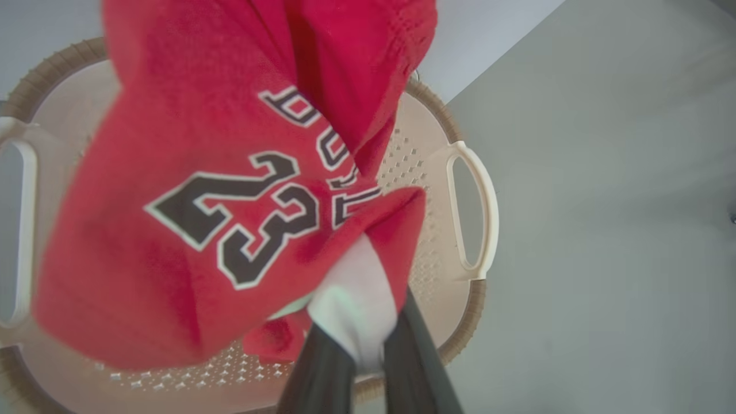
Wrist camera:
The scene depth at point 96,71 is 157 millimetres.
Point 76,72 appears at a camera distance of 153 millimetres.
Going straight from point 76,72 to point 96,71 covers 10 millimetres.
